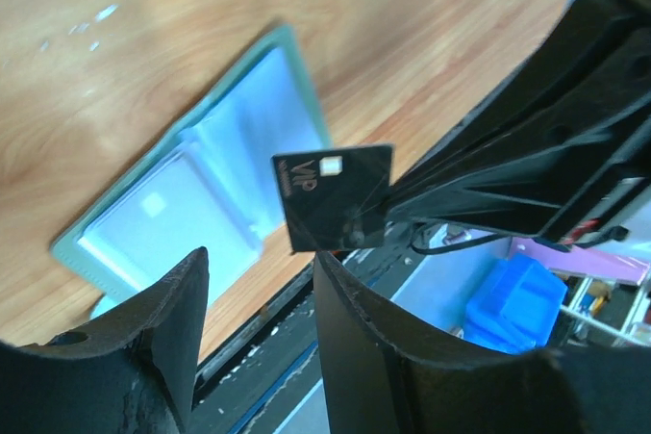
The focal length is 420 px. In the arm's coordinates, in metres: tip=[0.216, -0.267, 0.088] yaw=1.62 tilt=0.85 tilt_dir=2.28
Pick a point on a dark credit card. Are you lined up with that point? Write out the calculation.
Dark credit card: at (334, 181)
Spot straight below the gripper: (161, 200)
Offset right in the picture ≈ 0.060 m
Offset up in the picture ≈ 0.011 m
Picture right, in the arm's axes = (cos(yaw), sin(yaw)) = (cos(1.62), sin(1.62)) = (-0.049, 0.999)
Picture up, in the arm's axes = (-sin(yaw), cos(yaw)) = (-0.999, -0.049)
Move = offset right * picture right + offset up * picture up = 0.060 * (-0.049, 0.999) + 0.011 * (-0.999, -0.049) = (-0.014, 0.059) m
New position = tip + move = (0.216, -0.267) + (-0.014, 0.059) = (0.202, -0.208) m
Distance to move = sqrt((-0.014)^2 + 0.059^2) = 0.061 m
Lined up (within 0.02 m)? 0.061 >= 0.02, so no
